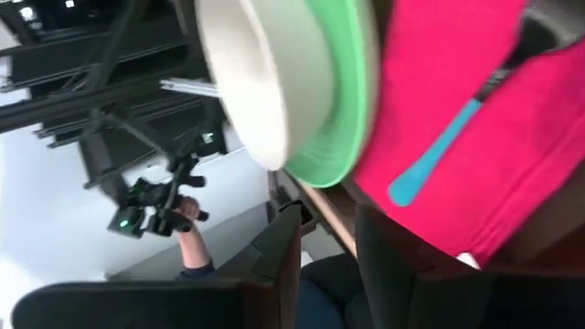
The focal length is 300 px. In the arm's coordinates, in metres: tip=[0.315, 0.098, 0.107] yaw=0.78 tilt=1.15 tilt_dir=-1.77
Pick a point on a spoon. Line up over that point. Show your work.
Spoon: pixel (553, 17)
Spot straight below the gripper: (507, 128)
Offset right in the image ≈ -0.012 m, after correcting for the viewing angle (in raw pixels, the point is right of the landing spot)
Offset up in the image ≈ 0.044 m
Image right, in the arm's axes = (cos(yaw), sin(yaw)) = (cos(0.78), sin(0.78)) = (0.711, 0.703)
Image up, in the arm's axes = (-sin(yaw), cos(yaw)) = (-0.703, 0.711)
Move = offset right × image right + offset up × image up = -0.012 × (0.711, 0.703) + 0.044 × (-0.703, 0.711) = (-0.039, 0.023) m
Goal = tip + move = (0.315, 0.098) + (-0.039, 0.023) = (0.276, 0.121) m
Distance to move = √((-0.039)² + 0.023²) = 0.045 m
Lined up to begin with (within 0.02 m)? 0.045 ≥ 0.02, so no
